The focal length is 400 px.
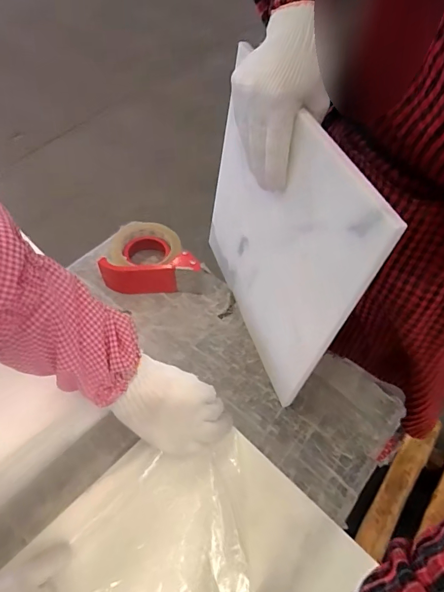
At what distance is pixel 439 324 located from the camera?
1.657ft

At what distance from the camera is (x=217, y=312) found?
0.598 metres

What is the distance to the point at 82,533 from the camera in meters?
0.410

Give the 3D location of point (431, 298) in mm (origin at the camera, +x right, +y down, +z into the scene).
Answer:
(252, 3, 479)

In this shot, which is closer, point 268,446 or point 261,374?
point 268,446

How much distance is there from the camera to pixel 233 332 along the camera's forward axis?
578 millimetres

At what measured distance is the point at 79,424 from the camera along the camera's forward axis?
45.0 centimetres

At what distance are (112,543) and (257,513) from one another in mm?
156

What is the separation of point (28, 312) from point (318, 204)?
0.255 metres

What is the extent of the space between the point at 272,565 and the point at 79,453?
0.245m

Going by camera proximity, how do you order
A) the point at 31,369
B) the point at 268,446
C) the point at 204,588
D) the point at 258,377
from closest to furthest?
the point at 31,369 → the point at 204,588 → the point at 268,446 → the point at 258,377

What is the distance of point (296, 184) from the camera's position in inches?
15.32

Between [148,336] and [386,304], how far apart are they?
324 millimetres

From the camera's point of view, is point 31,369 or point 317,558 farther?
point 317,558

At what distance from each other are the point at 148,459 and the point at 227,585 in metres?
0.145

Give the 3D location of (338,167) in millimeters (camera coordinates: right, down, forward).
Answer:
(95, -105, 324)

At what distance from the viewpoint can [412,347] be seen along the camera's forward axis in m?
0.539

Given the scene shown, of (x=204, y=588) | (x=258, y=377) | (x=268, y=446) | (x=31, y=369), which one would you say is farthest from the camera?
(x=258, y=377)

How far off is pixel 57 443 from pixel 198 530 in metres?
0.181

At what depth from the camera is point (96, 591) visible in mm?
386

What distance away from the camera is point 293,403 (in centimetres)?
51.7

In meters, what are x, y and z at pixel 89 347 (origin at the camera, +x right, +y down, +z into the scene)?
(-0.116, 0.045, 0.349)

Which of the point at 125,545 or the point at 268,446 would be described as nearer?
the point at 125,545
